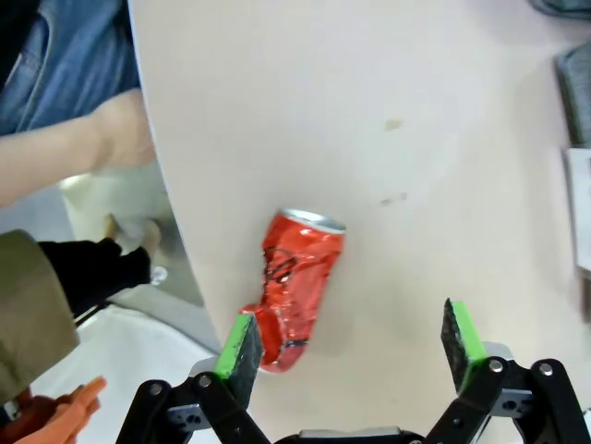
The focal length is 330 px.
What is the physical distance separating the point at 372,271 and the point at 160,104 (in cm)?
22.4

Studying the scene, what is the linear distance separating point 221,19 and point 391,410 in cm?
38.8

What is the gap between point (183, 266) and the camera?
46.82 inches

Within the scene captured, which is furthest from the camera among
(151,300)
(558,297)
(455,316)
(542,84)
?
(151,300)

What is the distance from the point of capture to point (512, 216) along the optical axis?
9.36 inches

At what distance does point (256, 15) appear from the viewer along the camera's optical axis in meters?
0.23

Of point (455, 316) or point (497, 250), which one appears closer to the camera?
point (455, 316)

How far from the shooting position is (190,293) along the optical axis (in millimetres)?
1208

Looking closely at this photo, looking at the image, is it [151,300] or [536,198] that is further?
[151,300]

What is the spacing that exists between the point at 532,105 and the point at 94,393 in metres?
0.69

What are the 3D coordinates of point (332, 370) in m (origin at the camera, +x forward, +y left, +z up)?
(0.285, -0.034, -0.130)

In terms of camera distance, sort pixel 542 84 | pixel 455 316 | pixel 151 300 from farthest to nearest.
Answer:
1. pixel 151 300
2. pixel 542 84
3. pixel 455 316

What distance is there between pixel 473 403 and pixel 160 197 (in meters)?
1.21

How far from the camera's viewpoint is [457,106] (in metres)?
0.23

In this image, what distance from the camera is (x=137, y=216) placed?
117.3cm

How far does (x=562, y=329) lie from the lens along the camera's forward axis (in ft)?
0.82

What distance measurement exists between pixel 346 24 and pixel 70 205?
1.41 metres

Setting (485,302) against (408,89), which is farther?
(485,302)

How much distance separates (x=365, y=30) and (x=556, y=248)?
0.25m

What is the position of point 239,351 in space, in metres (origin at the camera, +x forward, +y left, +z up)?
(0.112, 0.020, -0.044)

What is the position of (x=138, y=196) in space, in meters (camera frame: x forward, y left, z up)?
(1.154, 0.584, 0.114)

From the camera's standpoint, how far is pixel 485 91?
0.22 meters

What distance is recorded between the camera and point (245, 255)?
273 mm
